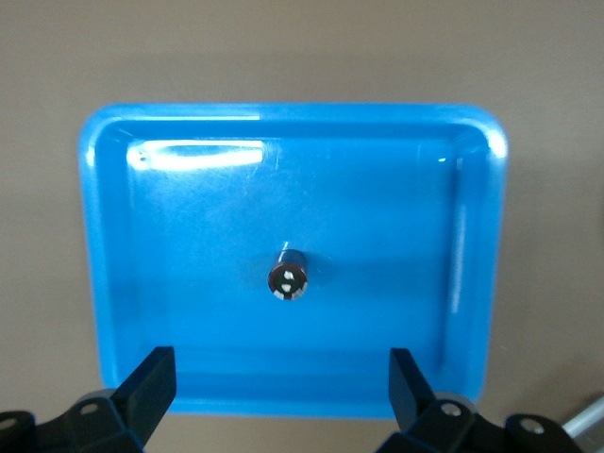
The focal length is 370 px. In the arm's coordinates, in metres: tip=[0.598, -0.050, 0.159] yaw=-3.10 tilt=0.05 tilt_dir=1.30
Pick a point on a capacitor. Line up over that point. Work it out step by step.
Capacitor: pixel (288, 279)
Where the gripper would land: (294, 289)
Error right in the image ≈ -0.005 m
Error up in the image ≈ 0.007 m
Image right, in the arm's axes = (cos(yaw), sin(yaw)) = (cos(-3.10), sin(-3.10)) = (-0.999, -0.042)
Image up, in the arm's axes = (-sin(yaw), cos(yaw)) = (0.042, -0.999)
Move = error right × image right + error up × image up = -0.005 × (-0.999, -0.042) + 0.007 × (0.042, -0.999) = (0.005, -0.007) m
Target = tip + move = (0.598, -0.050) + (0.005, -0.007) = (0.603, -0.057) m
Distance to move = √(0.005² + (-0.007)²) = 0.009 m
Lined up before moving (within 0.02 m)? 0.009 < 0.02, so yes
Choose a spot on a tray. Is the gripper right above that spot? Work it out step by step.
Tray: pixel (105, 282)
Where the gripper would land: (294, 289)
Error right in the image ≈ -0.159 m
Error up in the image ≈ 0.003 m
Image right, in the arm's axes = (cos(yaw), sin(yaw)) = (cos(-3.10), sin(-3.10)) = (-0.999, -0.042)
Image up, in the arm's axes = (-sin(yaw), cos(yaw)) = (0.042, -0.999)
Move = error right × image right + error up × image up = -0.159 × (-0.999, -0.042) + 0.003 × (0.042, -0.999) = (0.159, 0.004) m
Target = tip + move = (0.598, -0.050) + (0.159, 0.004) = (0.757, -0.046) m
Distance to move = √(0.159² + 0.004²) = 0.159 m
Lined up (within 0.02 m)? 0.159 ≥ 0.02, so no
